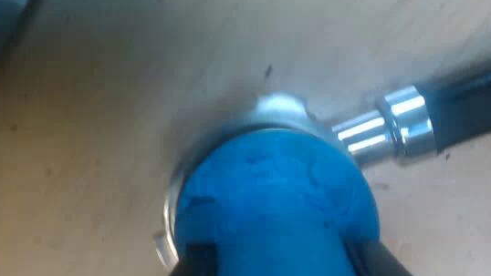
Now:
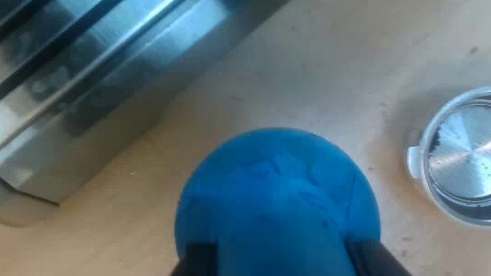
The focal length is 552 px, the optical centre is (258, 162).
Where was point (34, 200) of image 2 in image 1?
out of view
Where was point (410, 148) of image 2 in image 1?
hidden
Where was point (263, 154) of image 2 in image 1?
moved
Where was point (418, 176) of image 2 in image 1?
out of view
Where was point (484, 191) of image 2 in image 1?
hidden
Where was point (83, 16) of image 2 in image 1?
out of view
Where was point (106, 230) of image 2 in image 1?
out of view
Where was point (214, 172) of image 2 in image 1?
moved
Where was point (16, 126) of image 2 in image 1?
out of view
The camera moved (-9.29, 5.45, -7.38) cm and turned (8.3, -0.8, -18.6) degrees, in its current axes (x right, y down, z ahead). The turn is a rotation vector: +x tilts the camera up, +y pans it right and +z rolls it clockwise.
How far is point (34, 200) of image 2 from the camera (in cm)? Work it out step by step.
In image 1: out of view, so can't triangulate
Estimated depth ≈ 22.1 cm
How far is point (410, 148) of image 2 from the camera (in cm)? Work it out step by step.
In image 1: hidden, so can't triangulate
Estimated depth ≈ 25.0 cm
